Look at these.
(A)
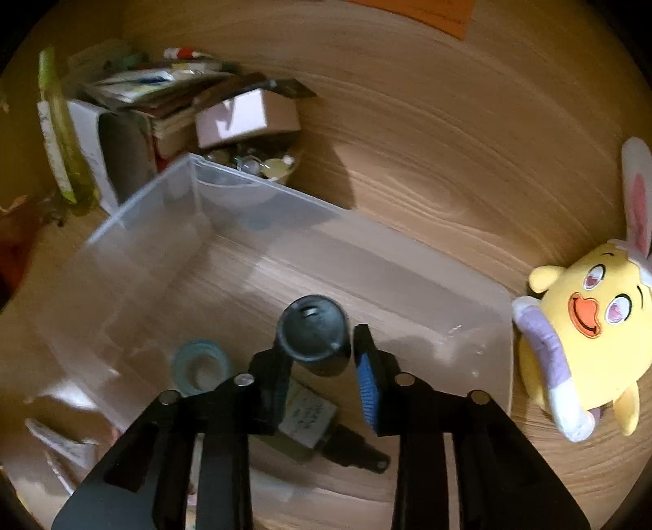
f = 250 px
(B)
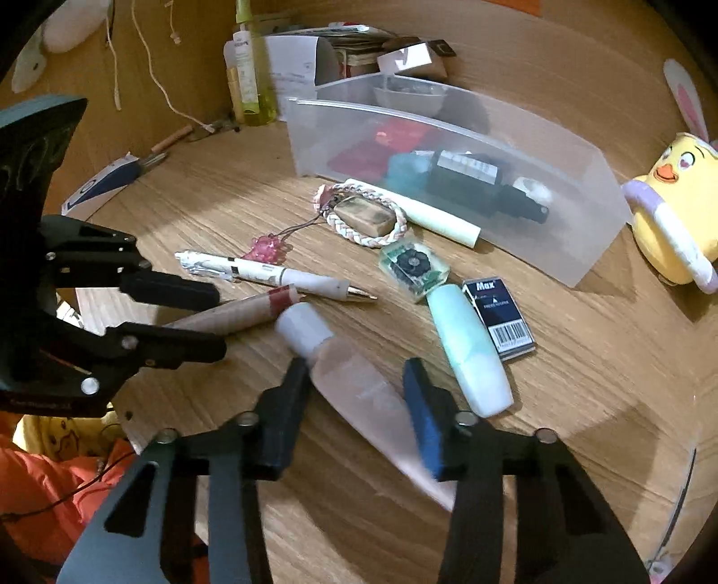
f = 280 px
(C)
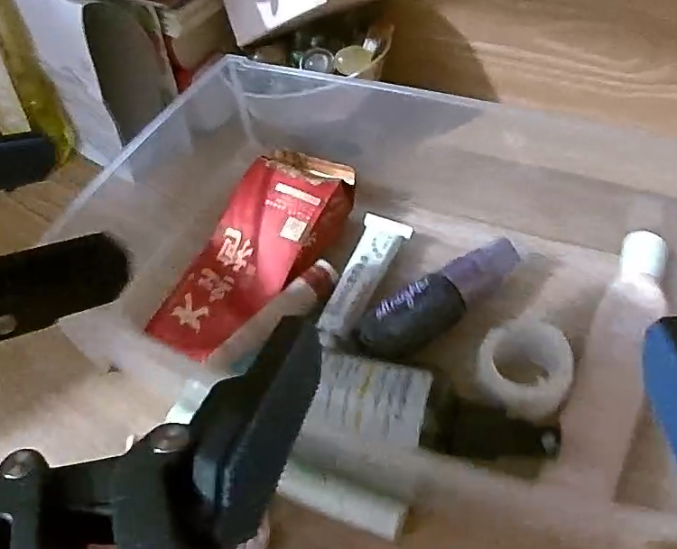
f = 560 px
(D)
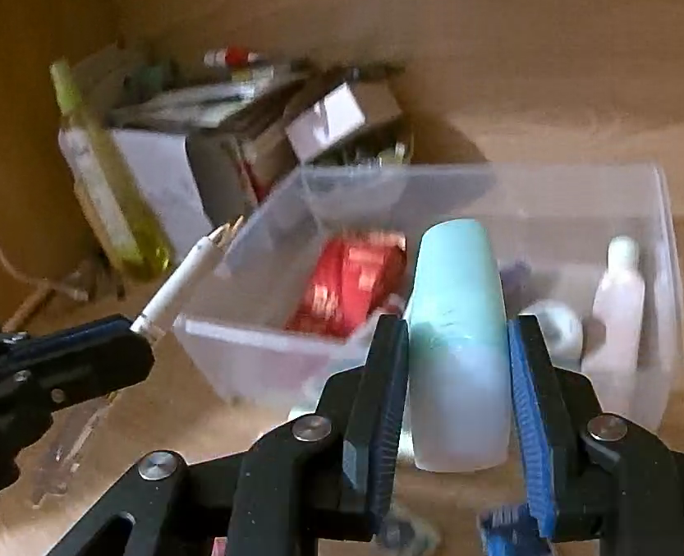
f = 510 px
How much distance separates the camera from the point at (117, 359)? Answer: 16 cm.
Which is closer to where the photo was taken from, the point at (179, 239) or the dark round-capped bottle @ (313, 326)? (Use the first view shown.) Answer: The dark round-capped bottle @ (313, 326).
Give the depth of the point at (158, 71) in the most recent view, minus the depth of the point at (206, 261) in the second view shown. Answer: 34 cm.
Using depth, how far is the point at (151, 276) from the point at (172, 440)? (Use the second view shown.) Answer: 10 cm.
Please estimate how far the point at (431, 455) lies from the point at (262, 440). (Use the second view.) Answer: 5 cm.
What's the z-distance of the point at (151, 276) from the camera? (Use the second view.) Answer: 12 cm.
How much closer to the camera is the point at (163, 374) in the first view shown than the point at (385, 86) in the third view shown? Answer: 11 cm.
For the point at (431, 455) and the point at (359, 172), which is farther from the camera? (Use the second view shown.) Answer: The point at (359, 172).
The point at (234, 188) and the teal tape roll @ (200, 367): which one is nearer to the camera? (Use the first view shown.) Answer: The teal tape roll @ (200, 367).
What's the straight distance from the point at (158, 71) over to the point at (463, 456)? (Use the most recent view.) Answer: 53 cm.
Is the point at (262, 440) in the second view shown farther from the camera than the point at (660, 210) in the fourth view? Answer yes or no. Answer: No.
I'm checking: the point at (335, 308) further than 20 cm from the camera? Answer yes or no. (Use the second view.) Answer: No.
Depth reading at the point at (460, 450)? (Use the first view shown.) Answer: 5 cm.
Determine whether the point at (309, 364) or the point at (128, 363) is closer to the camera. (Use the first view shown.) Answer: The point at (309, 364).
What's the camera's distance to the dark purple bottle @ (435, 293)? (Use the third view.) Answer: 23 cm.
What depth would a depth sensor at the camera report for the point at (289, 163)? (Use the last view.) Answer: 43 cm.
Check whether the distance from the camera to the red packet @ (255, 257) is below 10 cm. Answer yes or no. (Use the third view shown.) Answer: No.
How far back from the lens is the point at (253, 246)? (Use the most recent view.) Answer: 34 cm.
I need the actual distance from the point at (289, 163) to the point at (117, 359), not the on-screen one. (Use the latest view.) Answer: 30 cm.
